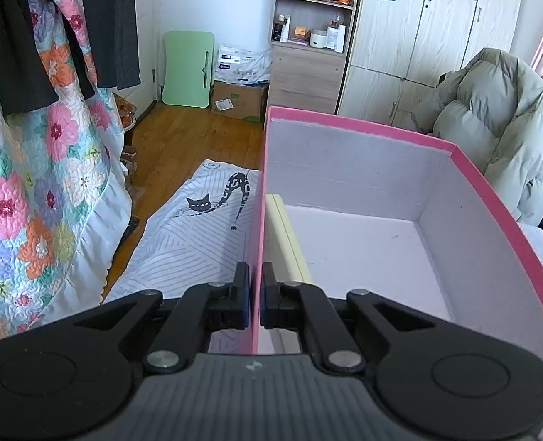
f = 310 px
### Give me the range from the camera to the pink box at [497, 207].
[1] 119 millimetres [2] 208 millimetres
[2]

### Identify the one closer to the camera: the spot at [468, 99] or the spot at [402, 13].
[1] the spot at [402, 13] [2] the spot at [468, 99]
[2]

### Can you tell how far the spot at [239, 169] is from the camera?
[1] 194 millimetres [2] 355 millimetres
[2]

